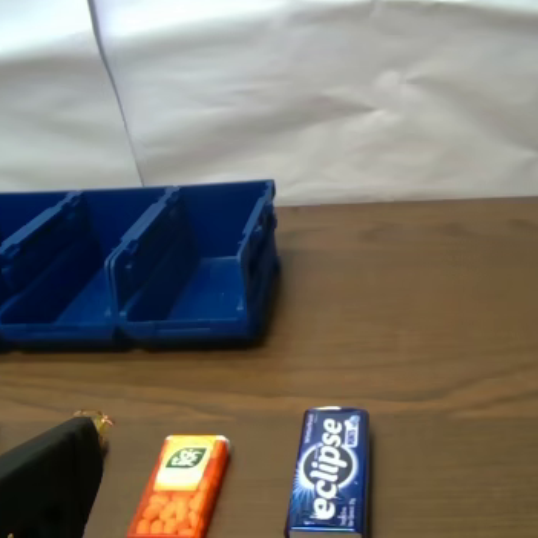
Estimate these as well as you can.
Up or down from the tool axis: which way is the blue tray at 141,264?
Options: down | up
down
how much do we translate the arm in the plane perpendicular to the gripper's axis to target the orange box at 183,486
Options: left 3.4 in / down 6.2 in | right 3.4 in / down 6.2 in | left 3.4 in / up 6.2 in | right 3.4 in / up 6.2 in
left 3.4 in / down 6.2 in
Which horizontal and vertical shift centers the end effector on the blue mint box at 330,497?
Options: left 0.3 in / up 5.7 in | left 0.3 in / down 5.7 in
left 0.3 in / down 5.7 in
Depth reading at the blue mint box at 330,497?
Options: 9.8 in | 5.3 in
9.8 in
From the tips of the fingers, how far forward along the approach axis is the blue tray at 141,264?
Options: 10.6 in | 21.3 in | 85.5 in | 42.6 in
10.6 in
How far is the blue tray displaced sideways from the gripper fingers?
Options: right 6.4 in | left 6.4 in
left 6.4 in
